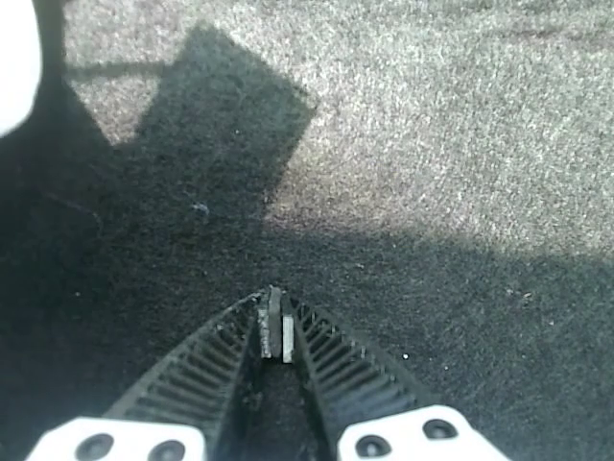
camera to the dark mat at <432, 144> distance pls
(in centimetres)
Around 13.5 centimetres.

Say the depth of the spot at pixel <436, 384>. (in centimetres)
About 14.0 centimetres.

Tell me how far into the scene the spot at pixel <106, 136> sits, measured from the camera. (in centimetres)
12.6 centimetres.

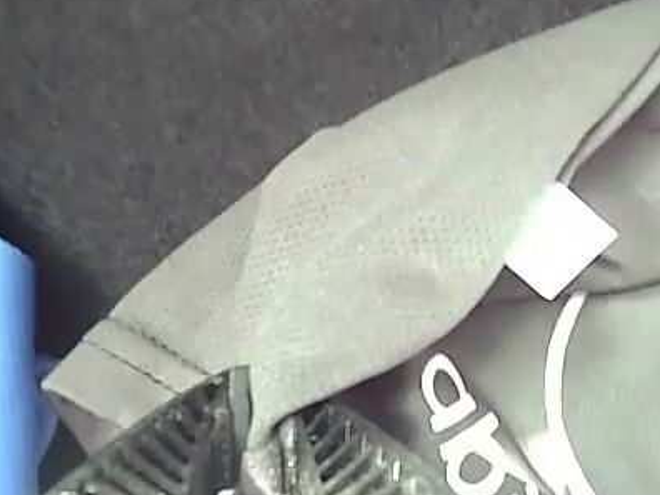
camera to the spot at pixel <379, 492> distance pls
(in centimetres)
Around 9.9 centimetres.

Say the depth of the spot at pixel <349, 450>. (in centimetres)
About 10.9 centimetres.

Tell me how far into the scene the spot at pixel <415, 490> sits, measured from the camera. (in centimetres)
9.9 centimetres.

